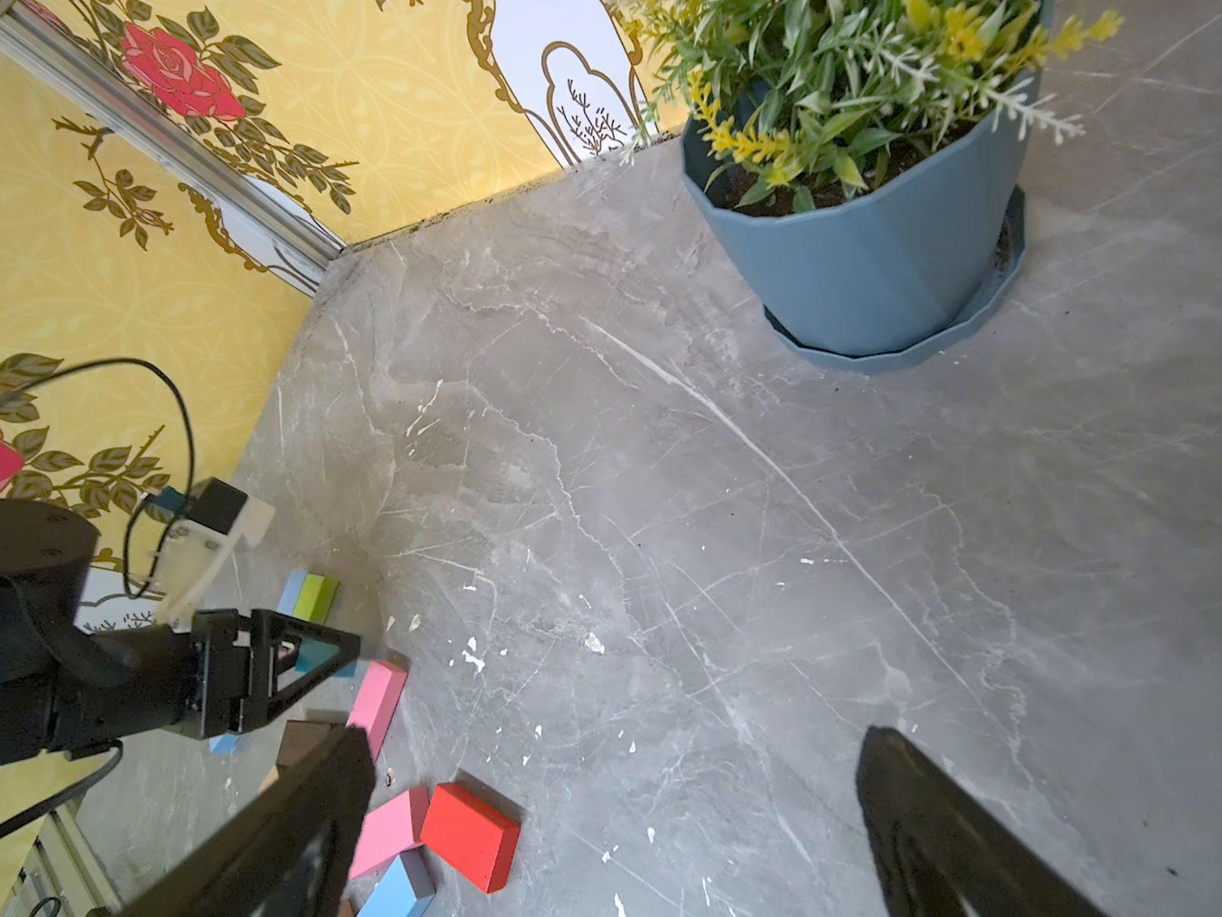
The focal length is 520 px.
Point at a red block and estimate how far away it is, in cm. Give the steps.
Location: (472, 835)
Edge pixels: (428, 809), (511, 865)
Span in pixels = √((511 − 428)² + (865 − 809)²) = 100 px
Real span ≈ 6.0 cm
Distance = focal length × real span ÷ span in pixels = 520 × 6.0 ÷ 100 = 31.2 cm
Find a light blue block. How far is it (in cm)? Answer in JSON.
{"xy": [400, 883], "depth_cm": 30.7}
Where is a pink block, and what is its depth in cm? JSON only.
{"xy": [396, 823], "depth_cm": 32.5}
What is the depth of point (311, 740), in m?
0.392
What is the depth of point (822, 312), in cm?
24.7
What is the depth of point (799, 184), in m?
0.194
